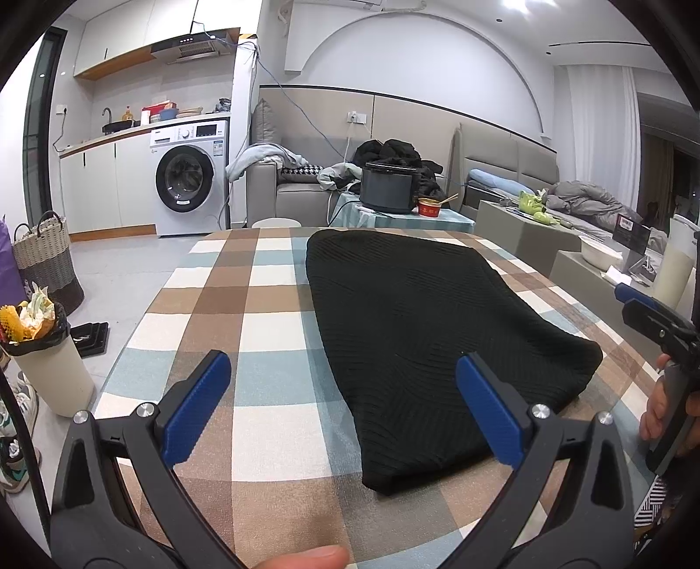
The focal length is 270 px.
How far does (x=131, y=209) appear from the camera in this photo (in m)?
2.134

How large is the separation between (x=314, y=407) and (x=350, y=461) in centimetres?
7.0

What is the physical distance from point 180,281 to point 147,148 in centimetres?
259.0

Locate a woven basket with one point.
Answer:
(44,258)

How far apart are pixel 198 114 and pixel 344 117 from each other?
1440 mm

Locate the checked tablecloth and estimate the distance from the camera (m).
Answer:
[245, 307], 0.392 m

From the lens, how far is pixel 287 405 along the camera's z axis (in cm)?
24.7

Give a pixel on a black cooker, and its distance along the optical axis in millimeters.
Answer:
(390, 188), 1407 millimeters

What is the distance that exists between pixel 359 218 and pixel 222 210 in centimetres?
147.0

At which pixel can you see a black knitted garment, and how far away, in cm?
(429,324), 35.3 cm

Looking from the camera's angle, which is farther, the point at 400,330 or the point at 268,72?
the point at 268,72

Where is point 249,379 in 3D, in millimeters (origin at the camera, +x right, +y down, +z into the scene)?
(-103, 110, 269)

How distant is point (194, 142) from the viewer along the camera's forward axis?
6.332 feet

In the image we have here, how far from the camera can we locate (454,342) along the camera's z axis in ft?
1.070

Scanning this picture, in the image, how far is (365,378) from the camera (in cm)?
26.6

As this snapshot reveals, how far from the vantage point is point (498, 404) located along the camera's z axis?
0.252ft

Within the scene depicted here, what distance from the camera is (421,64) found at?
2.175 metres

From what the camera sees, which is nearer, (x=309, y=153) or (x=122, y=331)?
(x=122, y=331)

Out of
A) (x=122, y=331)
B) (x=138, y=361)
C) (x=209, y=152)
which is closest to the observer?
(x=138, y=361)

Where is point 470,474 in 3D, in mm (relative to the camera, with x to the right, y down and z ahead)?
(116, 179, 179)

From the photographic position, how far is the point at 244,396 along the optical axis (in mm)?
247

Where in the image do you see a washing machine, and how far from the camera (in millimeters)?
[188, 184], 2109 millimeters
